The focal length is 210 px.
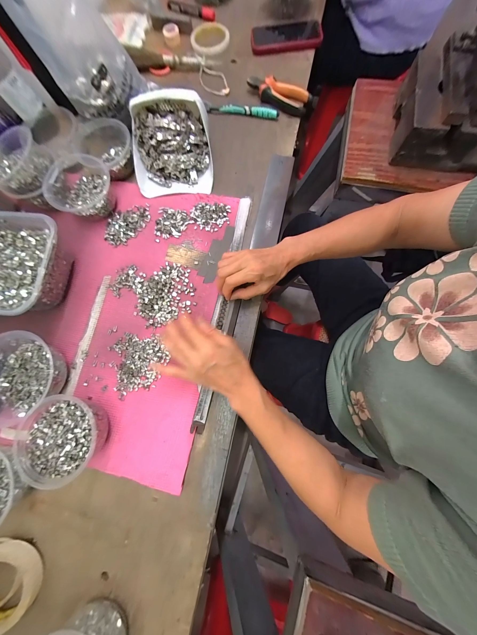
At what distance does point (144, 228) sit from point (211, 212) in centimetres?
13.7

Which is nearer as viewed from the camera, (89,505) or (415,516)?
(415,516)

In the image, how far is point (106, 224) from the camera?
427 millimetres

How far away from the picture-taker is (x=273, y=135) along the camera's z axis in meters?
0.47

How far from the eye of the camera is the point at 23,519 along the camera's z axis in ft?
1.10

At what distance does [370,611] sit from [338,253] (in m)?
0.56

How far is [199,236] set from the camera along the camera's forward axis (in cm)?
41.6

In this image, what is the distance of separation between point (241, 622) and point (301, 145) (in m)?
1.84

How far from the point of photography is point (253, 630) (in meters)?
0.49

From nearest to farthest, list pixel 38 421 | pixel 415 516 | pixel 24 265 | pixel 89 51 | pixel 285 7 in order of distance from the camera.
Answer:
pixel 415 516 < pixel 38 421 < pixel 24 265 < pixel 89 51 < pixel 285 7

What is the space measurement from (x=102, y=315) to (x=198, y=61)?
63.8cm

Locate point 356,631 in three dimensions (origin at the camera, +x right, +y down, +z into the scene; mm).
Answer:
(172, 458, 312)

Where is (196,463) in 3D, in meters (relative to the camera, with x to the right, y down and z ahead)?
(-0.066, 0.231, 0.339)

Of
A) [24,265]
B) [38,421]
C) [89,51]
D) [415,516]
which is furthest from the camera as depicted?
[89,51]

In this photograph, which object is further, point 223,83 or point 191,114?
point 223,83

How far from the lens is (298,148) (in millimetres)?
1194

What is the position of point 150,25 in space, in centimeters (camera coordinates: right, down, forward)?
(-22.6, -75.2, 55.2)

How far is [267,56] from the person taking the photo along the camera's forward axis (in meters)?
0.53

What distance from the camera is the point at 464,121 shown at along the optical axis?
38.9 cm

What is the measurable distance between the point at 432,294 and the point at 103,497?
54.5 cm

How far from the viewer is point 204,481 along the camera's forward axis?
1.091ft

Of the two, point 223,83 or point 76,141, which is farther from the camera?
point 223,83

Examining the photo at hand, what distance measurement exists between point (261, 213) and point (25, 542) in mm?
668
